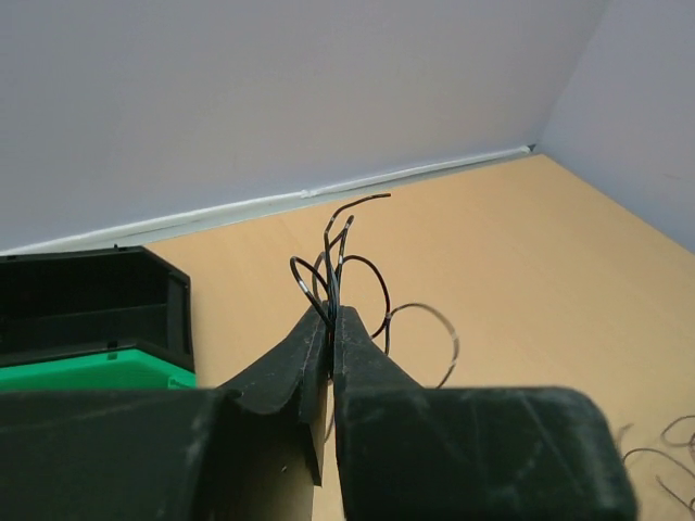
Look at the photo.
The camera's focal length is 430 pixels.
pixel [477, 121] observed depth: 76.1 centimetres
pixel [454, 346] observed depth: 48.0 centimetres
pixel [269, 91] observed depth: 51.7 centimetres
